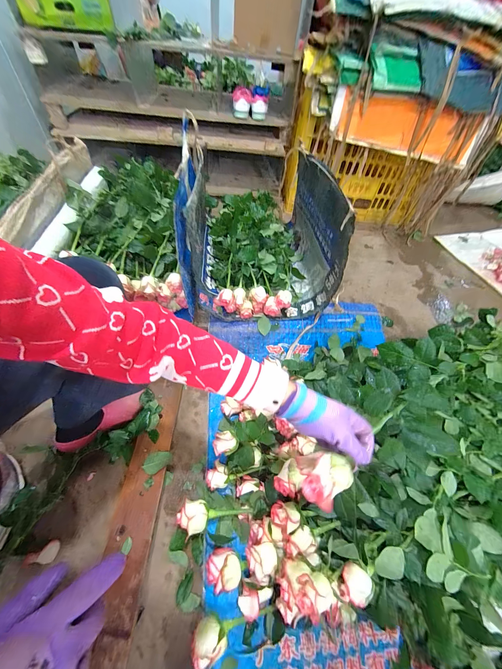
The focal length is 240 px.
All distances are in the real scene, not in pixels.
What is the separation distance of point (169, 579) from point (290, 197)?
64.35 inches

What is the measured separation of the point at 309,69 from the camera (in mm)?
1012

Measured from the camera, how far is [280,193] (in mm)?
1475

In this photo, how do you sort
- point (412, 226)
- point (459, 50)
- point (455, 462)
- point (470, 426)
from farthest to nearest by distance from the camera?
point (412, 226)
point (459, 50)
point (470, 426)
point (455, 462)

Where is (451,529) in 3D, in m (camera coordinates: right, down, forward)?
(0.379, 0.368, 0.461)

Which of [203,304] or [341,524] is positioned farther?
[203,304]

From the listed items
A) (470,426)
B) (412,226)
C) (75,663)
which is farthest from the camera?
(412,226)

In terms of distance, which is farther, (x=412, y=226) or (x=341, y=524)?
(x=412, y=226)

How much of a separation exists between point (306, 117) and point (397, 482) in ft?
4.808

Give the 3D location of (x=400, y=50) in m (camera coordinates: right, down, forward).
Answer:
(0.507, -0.966, 0.830)

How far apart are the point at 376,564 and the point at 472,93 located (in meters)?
1.533

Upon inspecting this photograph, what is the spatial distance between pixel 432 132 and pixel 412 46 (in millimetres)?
335

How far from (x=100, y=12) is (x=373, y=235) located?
1.490 meters

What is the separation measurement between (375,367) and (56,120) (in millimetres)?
1772

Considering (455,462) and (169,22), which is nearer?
(455,462)

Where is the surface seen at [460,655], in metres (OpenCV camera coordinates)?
(0.356, 0.546, 0.415)

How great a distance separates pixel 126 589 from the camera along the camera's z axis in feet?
1.379

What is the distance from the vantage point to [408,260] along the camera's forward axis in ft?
4.165

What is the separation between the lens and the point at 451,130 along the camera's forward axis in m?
1.034

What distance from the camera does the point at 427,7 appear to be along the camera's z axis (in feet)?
2.481

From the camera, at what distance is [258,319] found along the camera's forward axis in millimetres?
781

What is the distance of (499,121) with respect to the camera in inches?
39.76

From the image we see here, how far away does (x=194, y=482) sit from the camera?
0.585m
